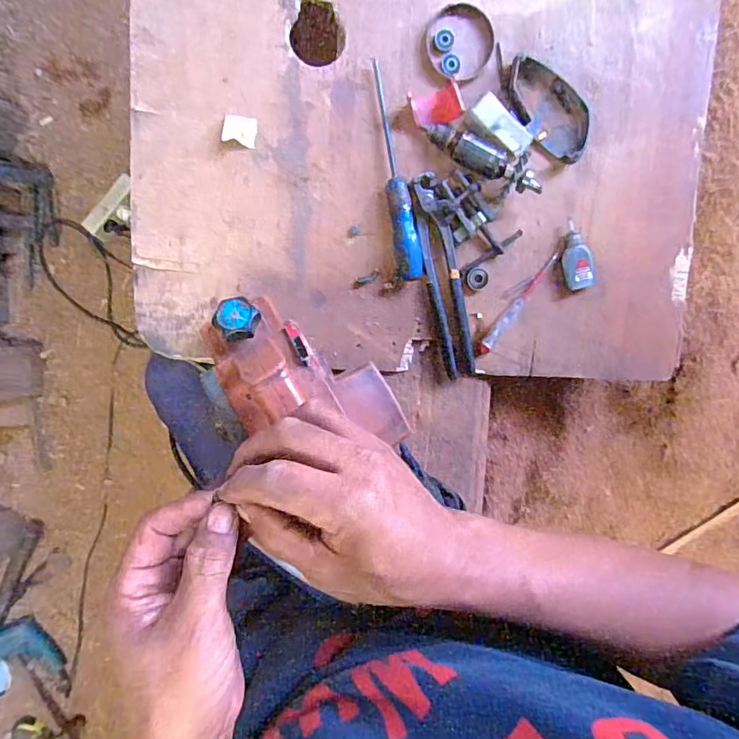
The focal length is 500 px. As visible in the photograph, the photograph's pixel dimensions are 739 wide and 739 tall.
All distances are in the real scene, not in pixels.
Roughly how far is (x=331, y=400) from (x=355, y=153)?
0.284m

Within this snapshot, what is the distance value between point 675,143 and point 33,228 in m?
1.305

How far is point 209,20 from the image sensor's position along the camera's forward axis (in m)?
0.514

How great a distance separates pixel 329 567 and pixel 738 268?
680 millimetres

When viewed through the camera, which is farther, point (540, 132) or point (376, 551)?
point (540, 132)

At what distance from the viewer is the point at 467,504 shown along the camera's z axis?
1.995 feet

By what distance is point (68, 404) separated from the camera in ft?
4.059

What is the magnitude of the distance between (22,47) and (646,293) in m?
1.398

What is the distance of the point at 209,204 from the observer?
0.528 m

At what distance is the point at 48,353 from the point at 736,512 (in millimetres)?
1445

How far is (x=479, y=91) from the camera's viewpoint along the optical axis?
1.761 ft

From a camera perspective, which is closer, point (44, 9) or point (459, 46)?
point (459, 46)

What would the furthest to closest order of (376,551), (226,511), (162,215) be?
(162,215), (226,511), (376,551)

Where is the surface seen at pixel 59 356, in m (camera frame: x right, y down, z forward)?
(-0.762, -0.033, 1.225)

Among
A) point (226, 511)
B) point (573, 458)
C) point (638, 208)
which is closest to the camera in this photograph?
point (226, 511)

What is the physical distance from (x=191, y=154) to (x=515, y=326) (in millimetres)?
400

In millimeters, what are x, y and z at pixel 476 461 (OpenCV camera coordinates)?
(130, 111, 604)

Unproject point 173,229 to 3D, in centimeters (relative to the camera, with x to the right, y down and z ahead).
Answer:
(-20.6, -14.7, 52.4)

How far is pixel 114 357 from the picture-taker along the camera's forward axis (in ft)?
4.043

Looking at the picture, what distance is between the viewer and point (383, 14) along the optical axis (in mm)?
527

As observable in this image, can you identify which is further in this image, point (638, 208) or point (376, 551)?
point (638, 208)

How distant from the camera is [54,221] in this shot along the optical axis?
119.1 centimetres

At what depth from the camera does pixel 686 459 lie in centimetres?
69.9
